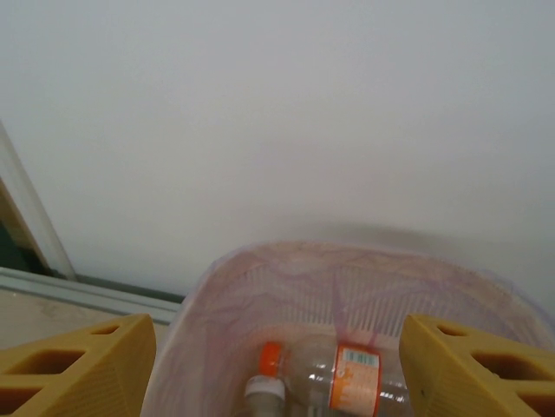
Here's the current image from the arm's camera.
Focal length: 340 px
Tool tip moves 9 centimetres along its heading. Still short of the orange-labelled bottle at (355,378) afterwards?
yes
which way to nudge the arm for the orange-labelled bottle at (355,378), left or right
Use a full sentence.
Compared with the jaws, the orange-labelled bottle at (355,378) is off to the right.
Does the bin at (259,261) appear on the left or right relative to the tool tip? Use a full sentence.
To grasp the bin at (259,261), the jaws have to slide left.
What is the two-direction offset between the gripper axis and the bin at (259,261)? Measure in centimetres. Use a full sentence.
Move the gripper 1.6 centimetres to the left and 10.2 centimetres down.
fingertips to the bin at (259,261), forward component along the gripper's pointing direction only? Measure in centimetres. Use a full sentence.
Along where the gripper points, the separation between its tips and the bin at (259,261) is 17.3 centimetres.
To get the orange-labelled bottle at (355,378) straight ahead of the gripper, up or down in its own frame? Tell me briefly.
You'd move down.
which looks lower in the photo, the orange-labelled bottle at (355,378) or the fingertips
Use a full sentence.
The orange-labelled bottle at (355,378) is lower in the photo.
